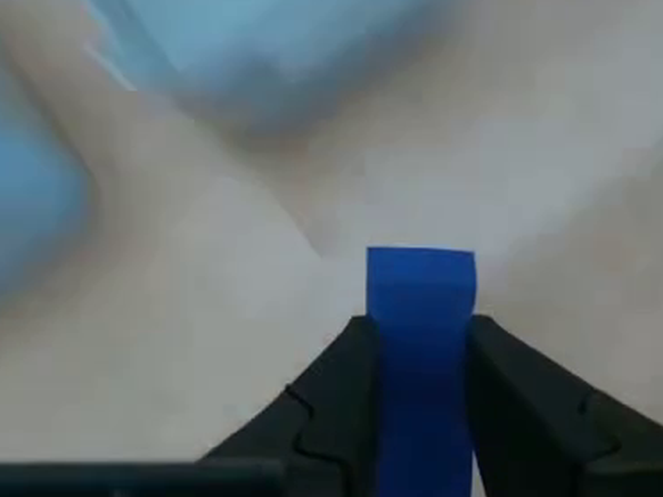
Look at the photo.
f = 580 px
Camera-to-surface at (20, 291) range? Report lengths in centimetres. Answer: approximately 24.8 centimetres
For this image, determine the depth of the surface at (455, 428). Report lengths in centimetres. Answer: approximately 9.8 centimetres
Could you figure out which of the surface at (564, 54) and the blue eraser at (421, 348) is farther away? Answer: the surface at (564, 54)
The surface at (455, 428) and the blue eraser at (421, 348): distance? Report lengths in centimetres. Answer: approximately 1.5 centimetres
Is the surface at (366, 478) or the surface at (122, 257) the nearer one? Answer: the surface at (366, 478)
